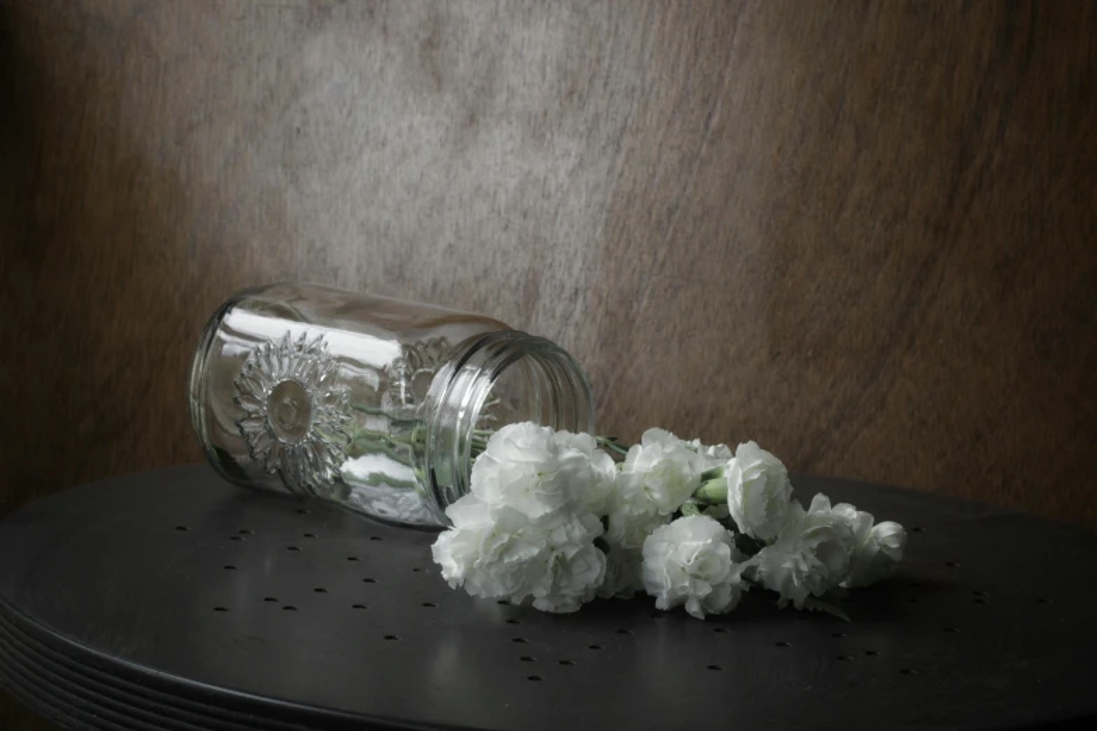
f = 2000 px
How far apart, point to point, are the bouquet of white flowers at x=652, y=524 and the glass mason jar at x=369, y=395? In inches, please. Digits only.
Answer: 5.7
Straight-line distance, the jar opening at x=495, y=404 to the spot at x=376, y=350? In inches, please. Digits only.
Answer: 2.3
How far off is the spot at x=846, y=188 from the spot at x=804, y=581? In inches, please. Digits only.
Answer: 16.1
